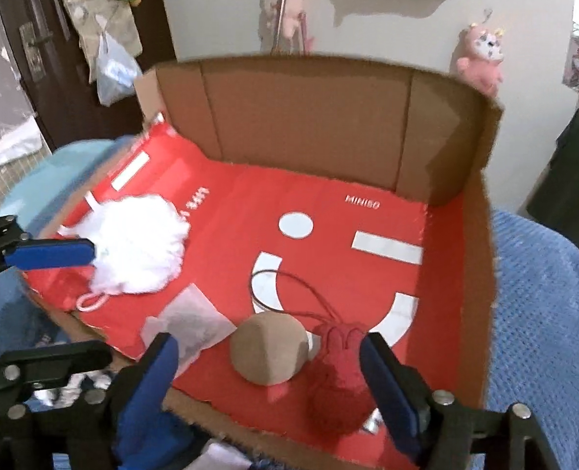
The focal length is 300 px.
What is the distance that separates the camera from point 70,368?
8.9 centimetres

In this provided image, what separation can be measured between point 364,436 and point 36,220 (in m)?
0.497

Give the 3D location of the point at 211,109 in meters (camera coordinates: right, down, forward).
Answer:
(-0.086, -0.144, 0.312)

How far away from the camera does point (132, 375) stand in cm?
7.5

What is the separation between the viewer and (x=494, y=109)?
17.8 centimetres

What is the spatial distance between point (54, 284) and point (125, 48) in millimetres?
1262

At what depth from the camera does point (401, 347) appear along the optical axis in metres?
0.194

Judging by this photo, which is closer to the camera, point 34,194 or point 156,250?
point 156,250

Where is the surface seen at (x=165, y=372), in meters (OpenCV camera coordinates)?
(-0.043, 0.048, 0.091)

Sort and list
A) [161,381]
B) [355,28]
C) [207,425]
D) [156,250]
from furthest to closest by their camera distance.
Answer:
[355,28] → [156,250] → [207,425] → [161,381]

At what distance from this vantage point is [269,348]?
0.624ft

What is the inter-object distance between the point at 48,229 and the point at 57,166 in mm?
364

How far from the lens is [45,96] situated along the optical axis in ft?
2.536

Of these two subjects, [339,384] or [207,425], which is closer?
[207,425]

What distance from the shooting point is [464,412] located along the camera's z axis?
61 mm

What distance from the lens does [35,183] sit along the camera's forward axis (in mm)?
427

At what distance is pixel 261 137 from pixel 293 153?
0.040 meters

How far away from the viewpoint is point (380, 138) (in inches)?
10.47

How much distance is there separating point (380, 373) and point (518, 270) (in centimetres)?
24.7

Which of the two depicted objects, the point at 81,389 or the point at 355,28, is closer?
the point at 81,389

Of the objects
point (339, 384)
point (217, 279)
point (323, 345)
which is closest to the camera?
point (339, 384)

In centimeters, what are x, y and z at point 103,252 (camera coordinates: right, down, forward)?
(-14.5, 1.1, 20.1)

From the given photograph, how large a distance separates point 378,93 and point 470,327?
0.653 feet
